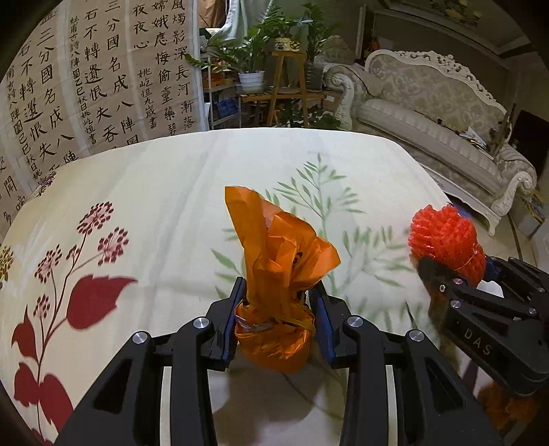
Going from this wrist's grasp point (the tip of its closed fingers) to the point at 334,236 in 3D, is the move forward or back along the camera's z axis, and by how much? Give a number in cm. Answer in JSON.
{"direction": "forward", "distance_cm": 3.8}

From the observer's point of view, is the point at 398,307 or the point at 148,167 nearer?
the point at 398,307

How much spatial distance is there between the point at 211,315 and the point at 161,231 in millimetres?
118

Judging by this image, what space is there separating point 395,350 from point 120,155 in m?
0.41

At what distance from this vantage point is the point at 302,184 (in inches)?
8.47

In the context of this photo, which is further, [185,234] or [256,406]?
[185,234]

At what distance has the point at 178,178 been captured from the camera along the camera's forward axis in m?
0.22

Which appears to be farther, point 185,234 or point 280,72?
point 280,72

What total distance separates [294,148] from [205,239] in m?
0.18

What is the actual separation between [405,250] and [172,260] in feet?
0.64

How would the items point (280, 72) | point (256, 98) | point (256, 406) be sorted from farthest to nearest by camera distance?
point (256, 98) > point (280, 72) > point (256, 406)

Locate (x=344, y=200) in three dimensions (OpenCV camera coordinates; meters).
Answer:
(0.067, -0.030, 0.201)

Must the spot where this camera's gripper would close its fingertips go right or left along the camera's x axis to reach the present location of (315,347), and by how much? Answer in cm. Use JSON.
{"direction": "right", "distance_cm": 2.2}

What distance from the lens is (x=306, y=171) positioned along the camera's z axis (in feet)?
0.76

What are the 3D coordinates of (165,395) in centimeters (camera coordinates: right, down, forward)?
(-6.8, 10.1, 8.5)

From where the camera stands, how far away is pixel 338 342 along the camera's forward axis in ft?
0.23

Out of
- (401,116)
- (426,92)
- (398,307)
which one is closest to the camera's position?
(398,307)

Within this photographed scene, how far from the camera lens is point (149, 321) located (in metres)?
0.11

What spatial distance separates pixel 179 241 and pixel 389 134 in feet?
5.23

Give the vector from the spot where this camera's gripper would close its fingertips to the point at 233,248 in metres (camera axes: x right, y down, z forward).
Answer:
(-0.033, -0.021, 0.027)

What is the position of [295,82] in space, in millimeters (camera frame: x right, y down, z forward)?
(116, -925, 1075)

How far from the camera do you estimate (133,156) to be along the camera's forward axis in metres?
0.26

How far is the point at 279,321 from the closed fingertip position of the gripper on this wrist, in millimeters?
50

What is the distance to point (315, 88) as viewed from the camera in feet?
3.71

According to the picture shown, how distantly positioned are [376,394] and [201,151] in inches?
11.79

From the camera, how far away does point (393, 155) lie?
280 mm

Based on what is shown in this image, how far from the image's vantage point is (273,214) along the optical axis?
9.7cm
